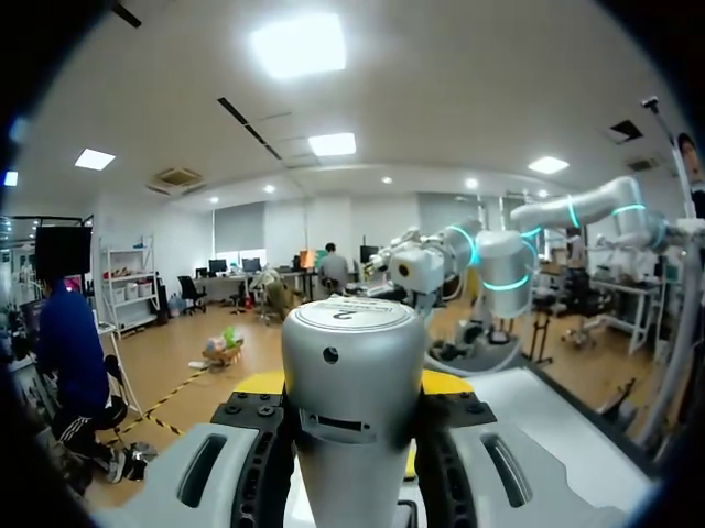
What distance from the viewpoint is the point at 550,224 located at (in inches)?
21.18

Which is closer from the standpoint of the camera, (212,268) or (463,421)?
(463,421)

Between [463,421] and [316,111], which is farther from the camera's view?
[316,111]

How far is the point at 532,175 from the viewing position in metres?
3.37

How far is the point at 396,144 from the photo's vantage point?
2.95 m

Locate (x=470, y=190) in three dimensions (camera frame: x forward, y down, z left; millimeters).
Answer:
(4642, -1861, -2562)

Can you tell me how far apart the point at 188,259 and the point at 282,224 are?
7.876ft

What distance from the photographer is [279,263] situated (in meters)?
4.88

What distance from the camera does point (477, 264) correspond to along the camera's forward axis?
440 mm

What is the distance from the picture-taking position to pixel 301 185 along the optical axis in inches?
168.37

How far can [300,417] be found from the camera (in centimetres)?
7.1

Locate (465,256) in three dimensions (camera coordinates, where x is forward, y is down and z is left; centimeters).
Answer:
(43.1, -3.1, -21.4)

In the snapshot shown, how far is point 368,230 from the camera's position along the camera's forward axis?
4.87m

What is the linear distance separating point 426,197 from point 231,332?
4.53 meters

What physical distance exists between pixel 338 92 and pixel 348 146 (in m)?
1.22

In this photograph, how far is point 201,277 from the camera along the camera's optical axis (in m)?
4.58

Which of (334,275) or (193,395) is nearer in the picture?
(193,395)

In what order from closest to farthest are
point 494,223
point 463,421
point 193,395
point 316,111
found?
point 463,421 → point 193,395 → point 316,111 → point 494,223

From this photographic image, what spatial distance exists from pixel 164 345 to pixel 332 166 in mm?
3843

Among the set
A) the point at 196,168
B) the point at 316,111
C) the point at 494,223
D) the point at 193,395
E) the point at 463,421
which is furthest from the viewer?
the point at 494,223

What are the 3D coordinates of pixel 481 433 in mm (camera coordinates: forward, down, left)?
(50, 48, -37)

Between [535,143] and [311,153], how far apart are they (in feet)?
10.97
